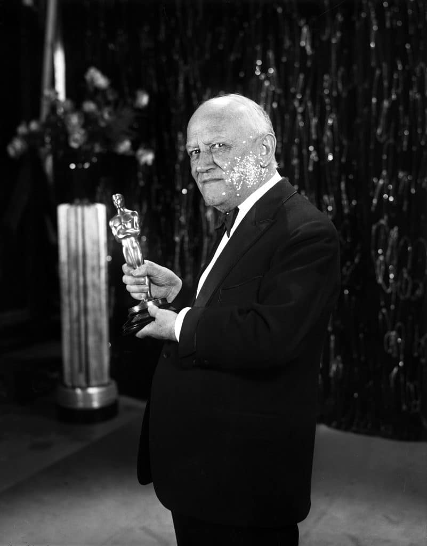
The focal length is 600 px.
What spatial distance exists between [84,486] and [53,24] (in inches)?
126

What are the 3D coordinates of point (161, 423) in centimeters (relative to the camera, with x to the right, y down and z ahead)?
(-13, 37, 149)

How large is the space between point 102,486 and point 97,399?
0.86 metres

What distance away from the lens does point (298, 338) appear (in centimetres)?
125

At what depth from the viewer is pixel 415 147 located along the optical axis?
3.27 m

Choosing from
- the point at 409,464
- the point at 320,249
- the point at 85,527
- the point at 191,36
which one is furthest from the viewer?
the point at 191,36

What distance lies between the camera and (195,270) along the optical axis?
152 inches

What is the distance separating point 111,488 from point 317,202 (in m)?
1.89

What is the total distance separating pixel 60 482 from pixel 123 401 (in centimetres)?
121

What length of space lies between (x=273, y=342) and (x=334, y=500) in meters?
1.84

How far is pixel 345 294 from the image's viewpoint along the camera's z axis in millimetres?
3447

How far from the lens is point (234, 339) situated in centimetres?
125

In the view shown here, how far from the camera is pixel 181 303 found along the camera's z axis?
1675 mm

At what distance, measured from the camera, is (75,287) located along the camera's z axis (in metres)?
3.67

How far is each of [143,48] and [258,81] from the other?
89cm

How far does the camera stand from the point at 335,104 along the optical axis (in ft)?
11.2

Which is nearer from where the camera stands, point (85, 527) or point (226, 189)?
point (226, 189)

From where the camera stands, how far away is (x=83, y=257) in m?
3.65

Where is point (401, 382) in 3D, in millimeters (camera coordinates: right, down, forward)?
(1062, 615, 3412)

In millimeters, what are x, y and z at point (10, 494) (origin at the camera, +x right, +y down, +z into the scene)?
(-952, 1036, 2834)

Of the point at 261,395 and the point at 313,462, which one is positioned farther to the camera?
the point at 313,462

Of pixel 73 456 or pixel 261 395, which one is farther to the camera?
pixel 73 456

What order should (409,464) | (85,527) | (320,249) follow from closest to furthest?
1. (320,249)
2. (85,527)
3. (409,464)
